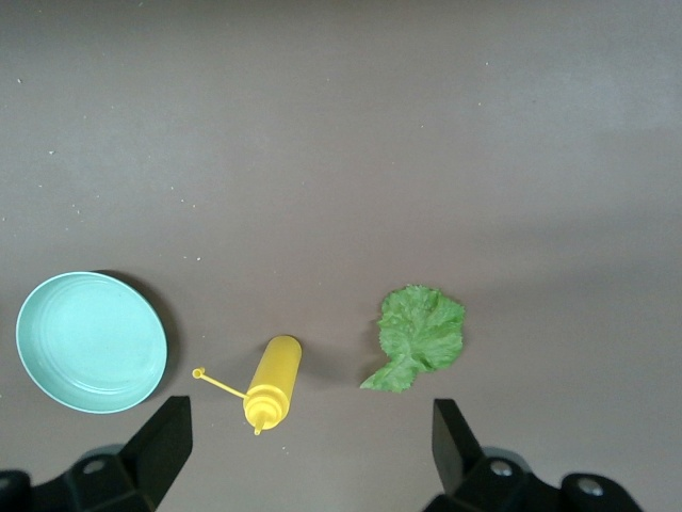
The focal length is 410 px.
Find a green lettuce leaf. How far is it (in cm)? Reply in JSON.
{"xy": [420, 324], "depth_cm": 53.9}
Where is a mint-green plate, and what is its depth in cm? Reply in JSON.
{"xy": [91, 338], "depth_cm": 55.6}
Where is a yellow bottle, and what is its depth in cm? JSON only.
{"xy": [269, 395], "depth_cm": 41.4}
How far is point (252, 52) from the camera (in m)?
0.486
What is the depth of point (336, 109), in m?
0.496
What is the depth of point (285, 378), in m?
0.451
